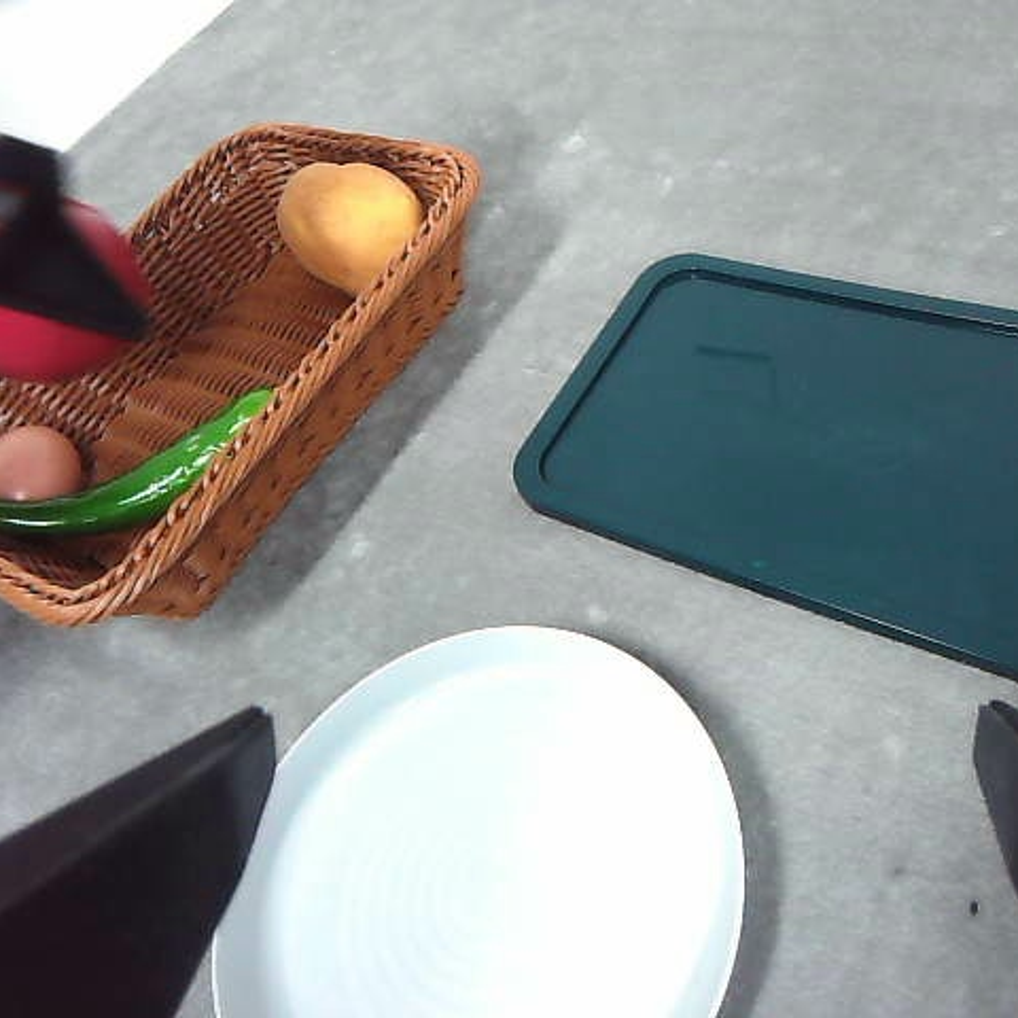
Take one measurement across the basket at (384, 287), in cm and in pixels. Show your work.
True size ≈ 29.7 cm
Edge pixels: (1, 597), (380, 137)
Apparent size = √((380 − 1)² + (597 − 137)²) = 596 px
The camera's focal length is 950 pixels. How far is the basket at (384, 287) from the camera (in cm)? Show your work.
Depth = focal length × true size / apparent size = 950 × 29.7 / 596 = 47.3 cm
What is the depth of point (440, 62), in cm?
67.6
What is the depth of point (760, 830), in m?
0.323
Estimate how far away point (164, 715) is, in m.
0.413
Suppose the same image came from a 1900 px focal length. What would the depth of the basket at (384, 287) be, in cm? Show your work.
Depth = focal length × true size / apparent size = 1900 × 29.7 / 596 = 94.7 cm
